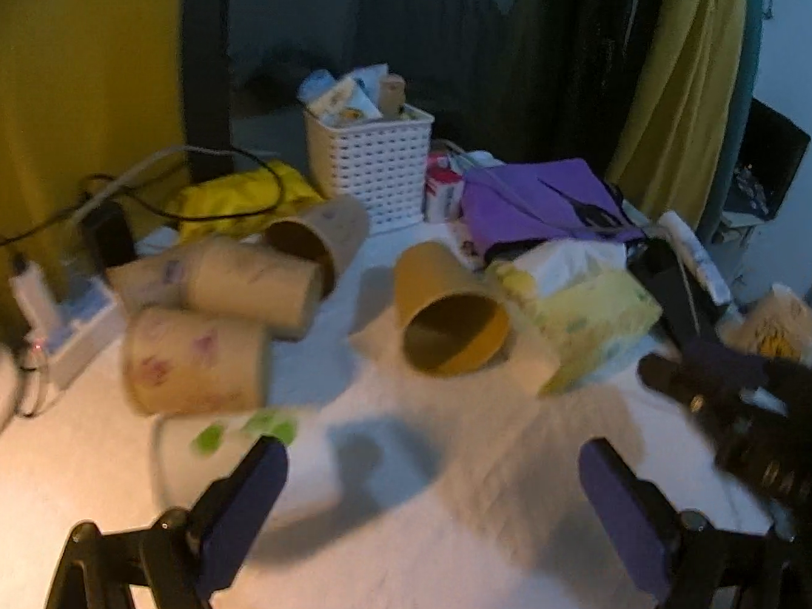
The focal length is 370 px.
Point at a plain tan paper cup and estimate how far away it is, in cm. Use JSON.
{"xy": [455, 327], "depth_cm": 26.9}
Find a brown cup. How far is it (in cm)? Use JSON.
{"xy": [327, 233], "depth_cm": 24.5}
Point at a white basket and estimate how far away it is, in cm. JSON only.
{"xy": [373, 162], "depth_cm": 29.6}
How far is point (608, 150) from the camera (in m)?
0.768
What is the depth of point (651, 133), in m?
0.675
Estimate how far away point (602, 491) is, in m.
0.096
